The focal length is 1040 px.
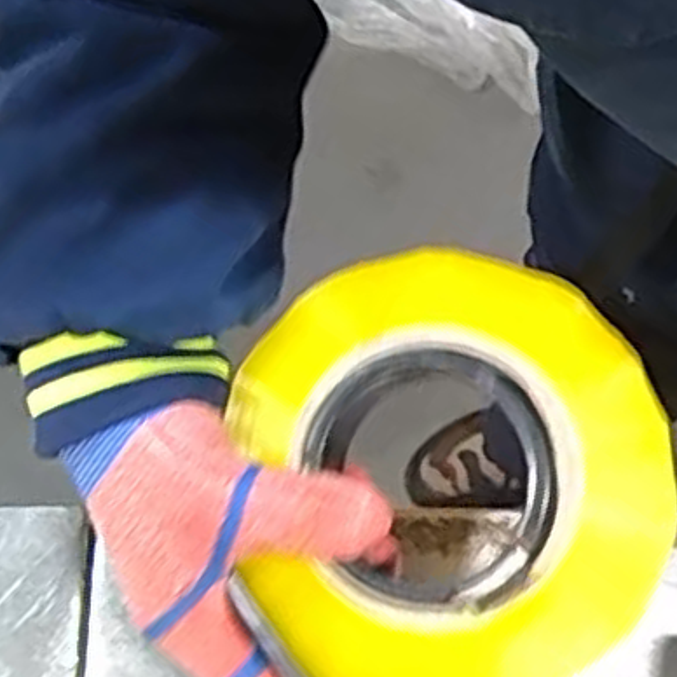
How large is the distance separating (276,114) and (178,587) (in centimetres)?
15.7

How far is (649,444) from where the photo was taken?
11.84 inches

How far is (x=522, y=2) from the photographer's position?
0.225m

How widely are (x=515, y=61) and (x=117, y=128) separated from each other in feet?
3.556

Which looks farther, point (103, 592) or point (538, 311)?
point (103, 592)

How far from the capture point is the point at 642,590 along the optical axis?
0.955 feet

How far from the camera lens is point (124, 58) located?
0.308 meters

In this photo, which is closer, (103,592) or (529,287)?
(529,287)

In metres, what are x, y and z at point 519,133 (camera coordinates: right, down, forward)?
(0.233, -0.266, 1.336)

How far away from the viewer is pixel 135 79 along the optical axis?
1.011 feet

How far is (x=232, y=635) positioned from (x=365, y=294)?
109mm

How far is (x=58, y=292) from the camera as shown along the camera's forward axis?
0.303 meters

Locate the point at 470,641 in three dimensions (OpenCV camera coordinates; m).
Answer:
(0.035, 0.082, 0.299)

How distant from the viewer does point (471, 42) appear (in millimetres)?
1354

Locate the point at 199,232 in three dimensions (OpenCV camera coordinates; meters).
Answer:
(-0.043, -0.033, 0.319)

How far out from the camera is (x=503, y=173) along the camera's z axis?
1.335m

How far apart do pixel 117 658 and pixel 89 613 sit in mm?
21

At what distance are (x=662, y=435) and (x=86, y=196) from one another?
0.586 ft

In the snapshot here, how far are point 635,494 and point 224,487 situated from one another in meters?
0.114

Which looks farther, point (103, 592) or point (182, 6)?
point (103, 592)

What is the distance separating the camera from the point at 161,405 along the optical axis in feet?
1.022
